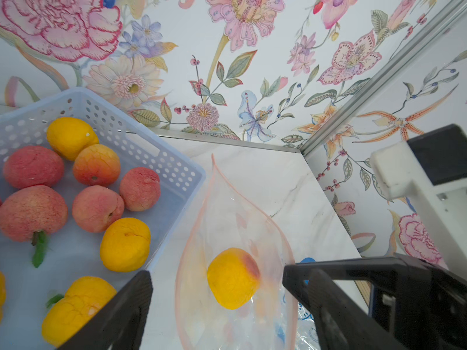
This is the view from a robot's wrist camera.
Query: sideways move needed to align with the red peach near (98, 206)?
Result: left by 17.5 cm
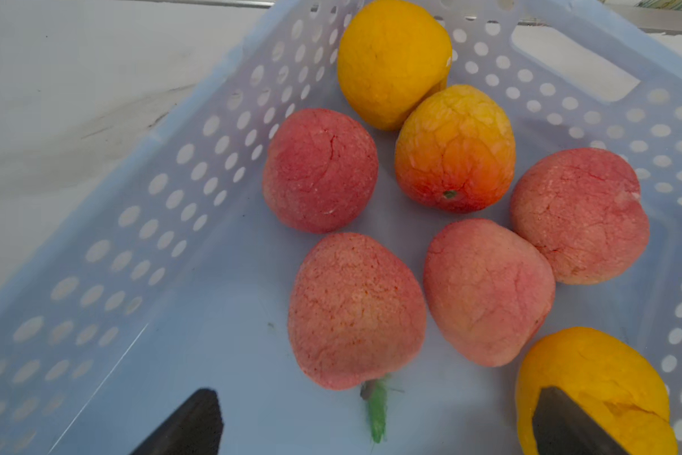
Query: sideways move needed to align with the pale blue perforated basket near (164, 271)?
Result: left by 10.0 cm
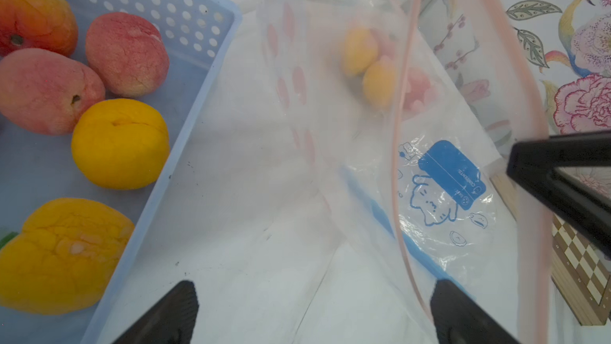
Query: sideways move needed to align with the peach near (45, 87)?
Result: left by 18.5 cm
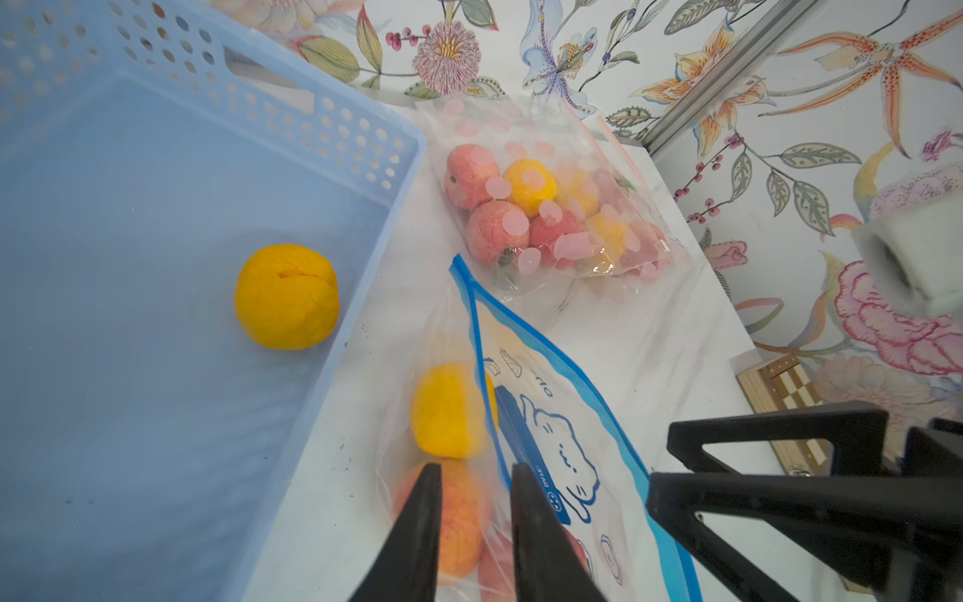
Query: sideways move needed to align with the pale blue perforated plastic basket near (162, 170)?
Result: left by 23.9 cm
